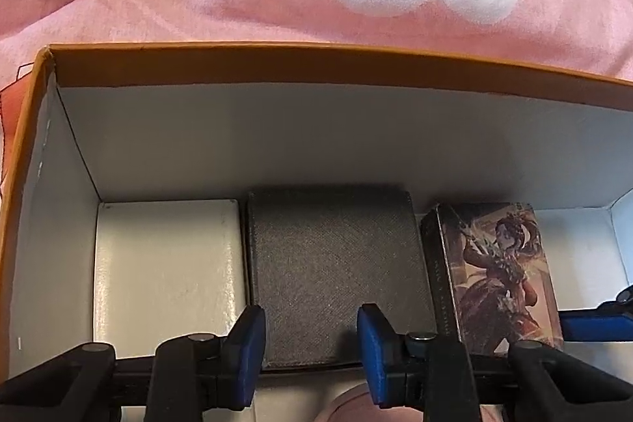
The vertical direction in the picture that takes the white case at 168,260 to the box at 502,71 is up.
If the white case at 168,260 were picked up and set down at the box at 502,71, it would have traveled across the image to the right.
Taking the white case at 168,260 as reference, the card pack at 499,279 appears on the right side in the photo.
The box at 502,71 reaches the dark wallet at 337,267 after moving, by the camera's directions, 5.2 cm to the left, 6.8 cm down and 4.5 cm forward.
